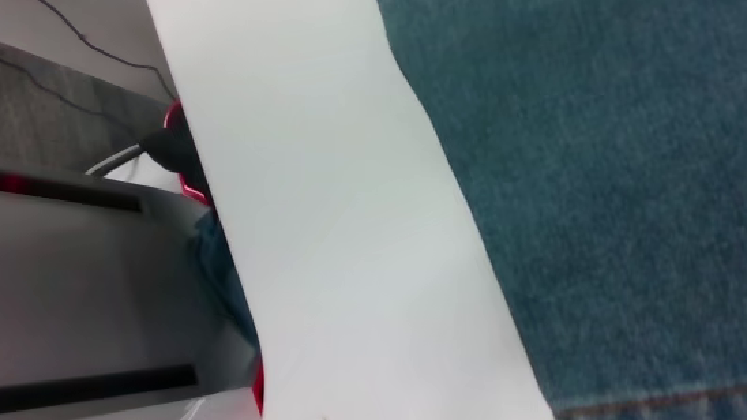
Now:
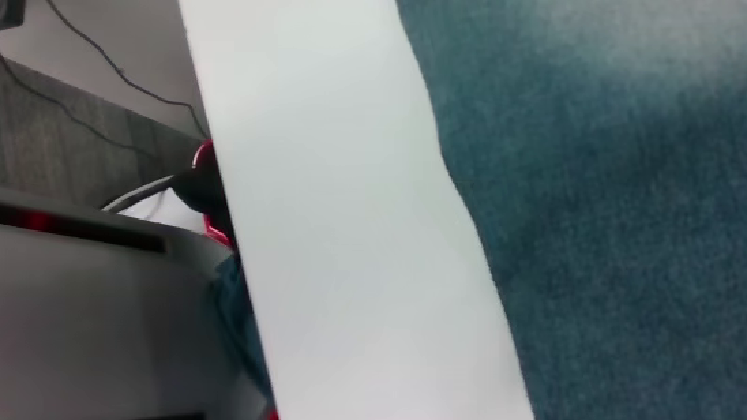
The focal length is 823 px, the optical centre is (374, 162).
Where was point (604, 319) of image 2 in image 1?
[553, 193]
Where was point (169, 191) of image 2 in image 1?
[143, 156]
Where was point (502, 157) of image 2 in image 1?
[447, 48]
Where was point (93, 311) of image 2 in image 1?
[73, 270]
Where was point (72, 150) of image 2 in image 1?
[45, 128]
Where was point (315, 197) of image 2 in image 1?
[269, 106]
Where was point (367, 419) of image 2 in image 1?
[334, 312]
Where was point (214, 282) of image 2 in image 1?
[194, 239]
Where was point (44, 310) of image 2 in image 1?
[23, 270]
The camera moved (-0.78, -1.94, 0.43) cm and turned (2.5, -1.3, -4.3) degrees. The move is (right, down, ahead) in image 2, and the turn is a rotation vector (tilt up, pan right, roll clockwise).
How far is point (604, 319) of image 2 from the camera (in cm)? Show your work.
In image 1: (553, 193)
Lens distortion: small
Without the rotation = (553, 193) rotated by (-2.5, 1.3, 4.3) degrees = (569, 243)
Shift in y = 243 − 319 = -76 px
Pixels from centre = 243 − 162 = 81 px
Depth = (focal length × move down − pixels from centre × move ahead) ÷ shift = (823 × (-1.94) − 81 × 0.43) ÷ (-76) = (-1596.62 − 34.83) ÷ (-76) = -1631.45 ÷ (-76) = 21.5 cm
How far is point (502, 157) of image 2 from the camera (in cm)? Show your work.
In image 1: (447, 48)
Lens distortion: small
Without the rotation = (447, 48) rotated by (-2.5, 1.3, 4.3) degrees = (472, 91)
Shift in y = 91 − 157 = -66 px
Pixels from centre = 91 − 162 = -71 px
Depth = (focal length × move down − pixels from centre × move ahead) ÷ shift = (823 × (-1.94) − (-71) × 0.43) ÷ (-66) = (-1596.62 − (-30.53)) ÷ (-66) = -1566.09 ÷ (-66) = 23.7 cm
